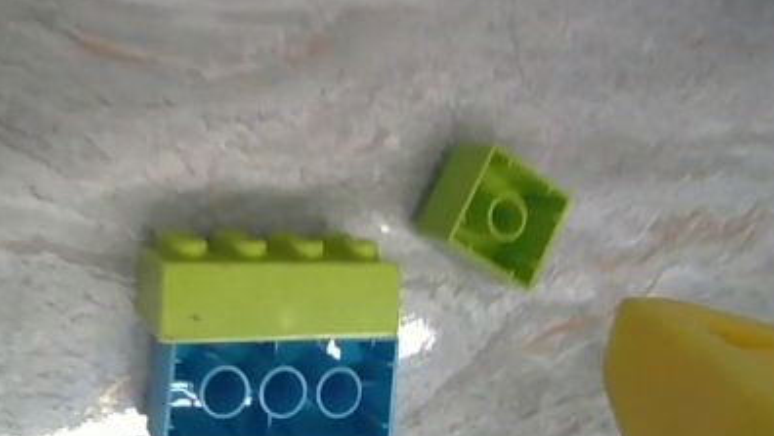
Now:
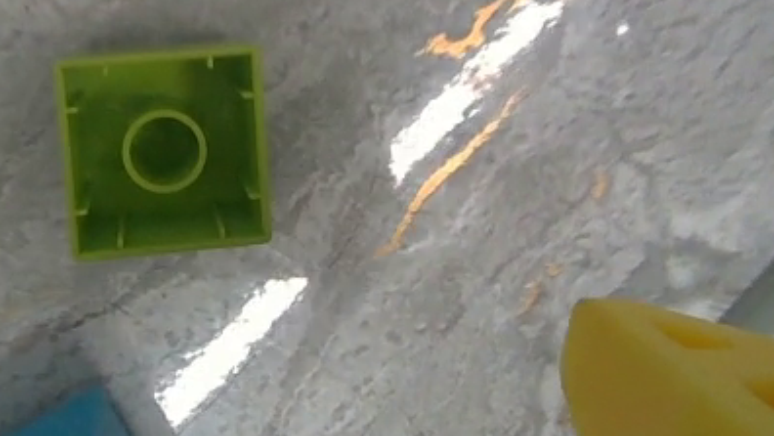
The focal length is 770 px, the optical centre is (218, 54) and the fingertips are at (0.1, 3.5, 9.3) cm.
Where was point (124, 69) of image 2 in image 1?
[511, 167]
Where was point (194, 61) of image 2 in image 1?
[537, 185]
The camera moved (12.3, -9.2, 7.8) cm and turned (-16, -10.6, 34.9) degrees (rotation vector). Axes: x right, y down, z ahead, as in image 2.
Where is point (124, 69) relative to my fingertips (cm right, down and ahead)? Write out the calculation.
Match in image 1: (511, 167)
Lens distortion: small
With the camera's turn undone = (511, 167) rotated by (16, 10.6, -34.9) degrees = (639, -296)
Disparity in x = 639 - 124 = 515 px
Pixels from centre = 639 - 218 = 421 px
Depth = (focal length · move right - pixels from centre · move ahead) / disparity = (770 · 12.3 - 421 · 7.8) / 515 = (9471 - 3283.8) / 515 = 6187.2 / 515 = 12.0 cm
Right of the camera = (x - centre x) · depth / focal length = (124 - 218) · 12.0 / 770 = -1.5 cm
Down from the camera = (y - centre y) · depth / focal length = (69 - 54) · 12.0 / 770 = 0.2 cm
From the fingertips = (right, down, depth) - fingertips = (-1.5, 0.2, 12.0) - (0.1, 3.5, 9.3) = (-1.6, -3.3, 2.7) cm
Between the fingers? no
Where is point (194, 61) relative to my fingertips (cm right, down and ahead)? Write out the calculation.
Match in image 1: (537, 185)
Lens distortion: small
With the camera's turn undone = (537, 185) rotated by (16, 10.6, -34.9) degrees = (677, -298)
Disparity in x = 677 - 194 = 483 px
Pixels from centre = 677 - 218 = 459 px
Depth = (focal length · move right - pixels from centre · move ahead) / disparity = (770 · 12.3 - 459 · 7.8) / 483 = (9471 - 3580.2) / 483 = 5890.8 / 483 = 12.2 cm
Right of the camera = (x - centre x) · depth / focal length = (194 - 218) · 12.2 / 770 = -0.4 cm
Down from the camera = (y - centre y) · depth / focal length = (61 - 54) · 12.2 / 770 = 0.1 cm
From the fingertips = (right, down, depth) - fingertips = (-0.4, 0.1, 12.2) - (0.1, 3.5, 9.3) = (-0.5, -3.4, 2.9) cm
Between the fingers? no
